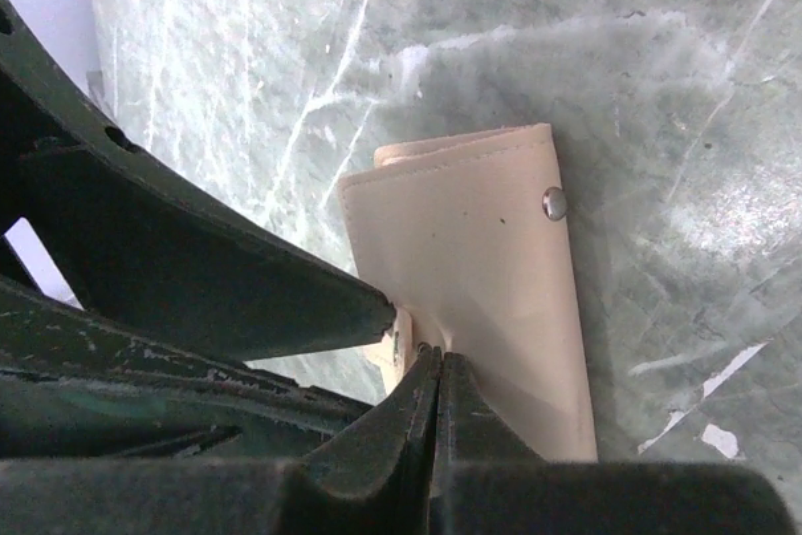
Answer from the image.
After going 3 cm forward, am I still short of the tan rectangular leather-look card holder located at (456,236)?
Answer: No
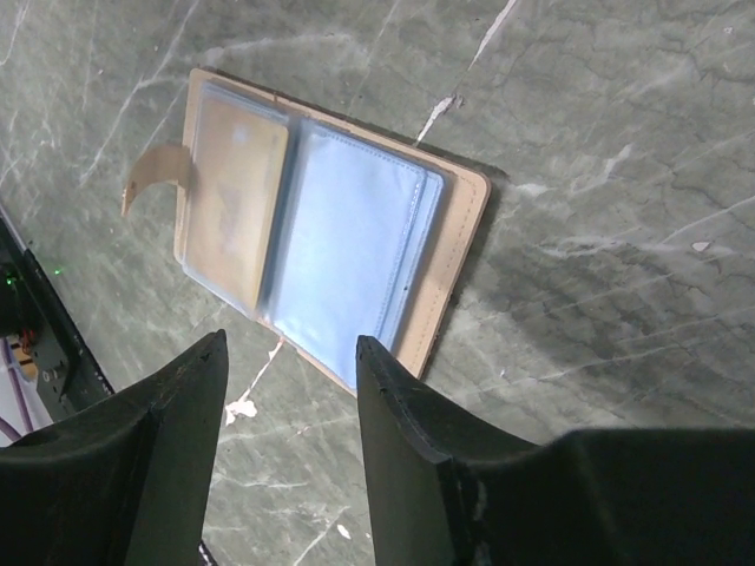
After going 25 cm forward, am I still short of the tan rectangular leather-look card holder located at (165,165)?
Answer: No
